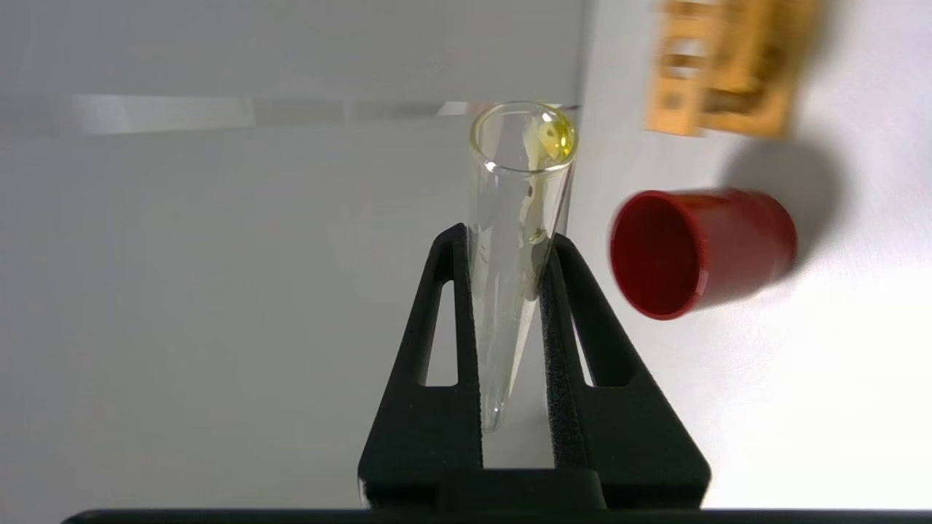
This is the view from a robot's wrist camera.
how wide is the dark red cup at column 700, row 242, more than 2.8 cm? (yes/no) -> Yes
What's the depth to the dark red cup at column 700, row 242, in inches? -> About 10.3 in
